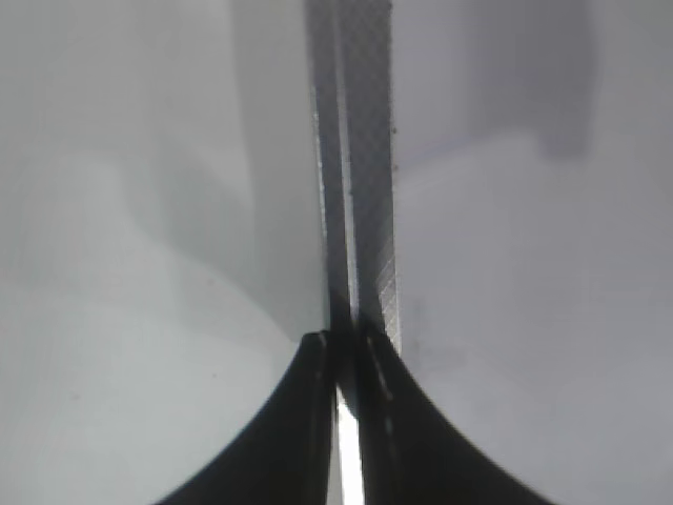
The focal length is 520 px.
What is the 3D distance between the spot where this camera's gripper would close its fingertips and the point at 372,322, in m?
0.016

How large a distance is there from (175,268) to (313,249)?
33 mm

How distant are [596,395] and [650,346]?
0.017 meters

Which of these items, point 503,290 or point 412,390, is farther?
point 503,290

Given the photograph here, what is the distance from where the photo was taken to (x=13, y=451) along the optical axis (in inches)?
5.22

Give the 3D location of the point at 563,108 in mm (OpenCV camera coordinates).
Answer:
(48, -27, 110)

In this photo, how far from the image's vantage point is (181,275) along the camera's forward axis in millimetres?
122

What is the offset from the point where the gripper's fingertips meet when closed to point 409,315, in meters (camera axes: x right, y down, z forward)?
(0.014, -0.017, 0.002)

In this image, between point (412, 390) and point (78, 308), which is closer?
point (412, 390)

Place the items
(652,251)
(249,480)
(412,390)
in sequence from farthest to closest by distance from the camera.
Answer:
(652,251)
(412,390)
(249,480)

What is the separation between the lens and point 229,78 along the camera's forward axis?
0.353 ft

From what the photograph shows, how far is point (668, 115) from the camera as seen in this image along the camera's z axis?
4.38 inches

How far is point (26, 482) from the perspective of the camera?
0.441ft

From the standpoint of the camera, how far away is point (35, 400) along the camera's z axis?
0.129 m

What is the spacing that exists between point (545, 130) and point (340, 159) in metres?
0.044

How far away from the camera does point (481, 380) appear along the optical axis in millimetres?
128

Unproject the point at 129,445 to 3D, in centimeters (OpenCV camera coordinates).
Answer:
(-5.3, 5.4, 13.5)

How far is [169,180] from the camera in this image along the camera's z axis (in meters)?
0.115

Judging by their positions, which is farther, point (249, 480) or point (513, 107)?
point (513, 107)

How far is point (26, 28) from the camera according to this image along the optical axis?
0.347 feet

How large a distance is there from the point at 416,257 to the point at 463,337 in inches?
0.93

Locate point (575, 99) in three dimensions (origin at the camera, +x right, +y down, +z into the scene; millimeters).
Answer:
(50, -28, 109)

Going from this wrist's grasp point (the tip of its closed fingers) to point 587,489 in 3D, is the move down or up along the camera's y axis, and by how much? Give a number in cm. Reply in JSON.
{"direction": "down", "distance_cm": 3.2}

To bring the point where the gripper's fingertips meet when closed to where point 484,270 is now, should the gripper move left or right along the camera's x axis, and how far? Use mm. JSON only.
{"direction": "right", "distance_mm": 31}

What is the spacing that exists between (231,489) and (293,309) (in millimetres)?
64

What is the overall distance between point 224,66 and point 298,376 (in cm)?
6.4

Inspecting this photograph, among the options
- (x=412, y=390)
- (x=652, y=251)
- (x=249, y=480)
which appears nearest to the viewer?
(x=249, y=480)
